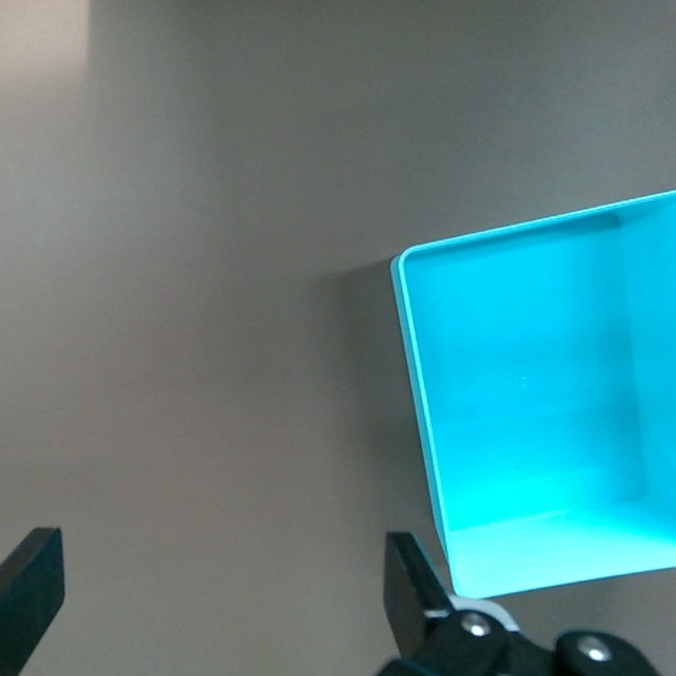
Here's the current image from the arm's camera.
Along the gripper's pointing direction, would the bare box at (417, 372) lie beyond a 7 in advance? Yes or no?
Yes
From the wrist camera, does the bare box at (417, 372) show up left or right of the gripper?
right
